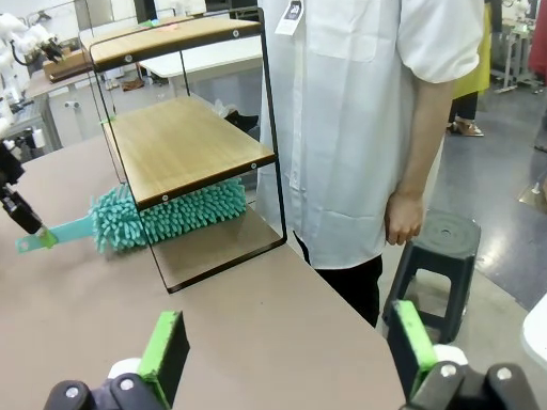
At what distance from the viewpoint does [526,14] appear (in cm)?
345.1

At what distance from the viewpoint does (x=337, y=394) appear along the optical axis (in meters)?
0.39

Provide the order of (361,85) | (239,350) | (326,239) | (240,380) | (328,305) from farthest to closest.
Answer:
(326,239) → (361,85) → (328,305) → (239,350) → (240,380)

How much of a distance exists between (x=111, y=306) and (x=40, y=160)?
30.00 inches

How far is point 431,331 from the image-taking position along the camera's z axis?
1.32m

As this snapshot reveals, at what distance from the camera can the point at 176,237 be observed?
0.66 meters

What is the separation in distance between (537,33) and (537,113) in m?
1.85

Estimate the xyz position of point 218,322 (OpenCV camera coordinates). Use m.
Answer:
(-0.074, 0.158, 0.496)

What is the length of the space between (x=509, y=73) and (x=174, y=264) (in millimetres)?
4322

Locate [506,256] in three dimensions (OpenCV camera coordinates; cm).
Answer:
(111.8, 24.8, 160.1)

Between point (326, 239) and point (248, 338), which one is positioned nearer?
point (248, 338)

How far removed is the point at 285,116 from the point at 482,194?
70.46 inches

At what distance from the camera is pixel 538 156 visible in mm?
2358

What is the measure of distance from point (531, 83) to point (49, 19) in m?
6.85

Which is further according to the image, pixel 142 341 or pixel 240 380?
pixel 142 341

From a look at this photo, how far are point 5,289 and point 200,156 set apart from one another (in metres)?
0.44

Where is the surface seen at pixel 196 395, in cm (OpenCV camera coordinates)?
(-9.0, 22.1, 40.4)

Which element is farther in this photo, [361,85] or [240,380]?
[361,85]

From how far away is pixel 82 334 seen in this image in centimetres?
48.7

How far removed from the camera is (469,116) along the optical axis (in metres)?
2.85

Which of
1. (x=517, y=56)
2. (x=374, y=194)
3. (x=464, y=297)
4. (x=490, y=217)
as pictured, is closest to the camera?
(x=374, y=194)

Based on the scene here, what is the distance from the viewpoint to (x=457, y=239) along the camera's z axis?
1.22 metres

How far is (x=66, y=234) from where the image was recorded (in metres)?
0.58
